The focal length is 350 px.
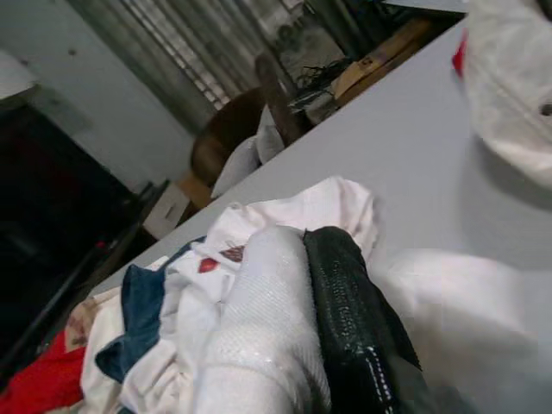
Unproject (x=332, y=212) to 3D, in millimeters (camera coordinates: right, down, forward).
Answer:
(69, 19, 449)

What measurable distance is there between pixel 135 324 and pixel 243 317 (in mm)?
540

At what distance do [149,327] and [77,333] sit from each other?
185 mm

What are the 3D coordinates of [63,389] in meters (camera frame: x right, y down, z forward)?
(-0.336, 0.299, 0.529)

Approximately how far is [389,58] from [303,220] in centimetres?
113.0

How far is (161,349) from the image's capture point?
18.09 inches

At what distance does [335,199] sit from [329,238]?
381mm

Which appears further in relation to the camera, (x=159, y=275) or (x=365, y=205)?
(x=159, y=275)

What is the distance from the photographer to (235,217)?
488mm

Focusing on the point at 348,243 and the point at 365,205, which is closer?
the point at 348,243

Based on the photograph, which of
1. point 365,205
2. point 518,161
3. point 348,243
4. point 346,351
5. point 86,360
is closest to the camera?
point 346,351

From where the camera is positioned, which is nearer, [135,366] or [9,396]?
[135,366]

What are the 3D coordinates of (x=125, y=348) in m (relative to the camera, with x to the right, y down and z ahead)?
(-0.205, 0.201, 0.453)

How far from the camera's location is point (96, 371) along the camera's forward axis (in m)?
0.530

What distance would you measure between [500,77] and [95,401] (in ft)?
2.106

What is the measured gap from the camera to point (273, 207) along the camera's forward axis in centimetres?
53.4

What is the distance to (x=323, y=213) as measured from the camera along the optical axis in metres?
0.464

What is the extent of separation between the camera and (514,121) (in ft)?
0.866

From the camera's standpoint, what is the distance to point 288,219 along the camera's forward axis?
49.4 cm

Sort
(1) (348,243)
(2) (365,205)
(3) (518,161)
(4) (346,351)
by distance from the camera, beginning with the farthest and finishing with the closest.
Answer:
(2) (365,205) > (3) (518,161) > (1) (348,243) > (4) (346,351)

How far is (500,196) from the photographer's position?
326mm

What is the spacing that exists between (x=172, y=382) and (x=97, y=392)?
7.17 inches

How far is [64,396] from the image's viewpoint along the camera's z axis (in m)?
0.528
